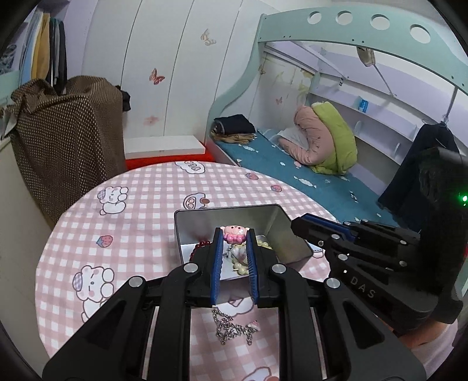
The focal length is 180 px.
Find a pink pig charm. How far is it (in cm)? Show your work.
Location: (234, 234)
Edge pixels: (233, 244), (234, 225)
Apparent span = √((234 − 233)² + (244 − 225)²) = 19 px
Physical span ≈ 1.4 cm
Depth = focal length × physical span ÷ apparent span = 180 × 1.4 ÷ 19 = 13.3 cm
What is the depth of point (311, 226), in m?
0.147
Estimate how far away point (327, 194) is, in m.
1.069
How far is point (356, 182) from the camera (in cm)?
138.6
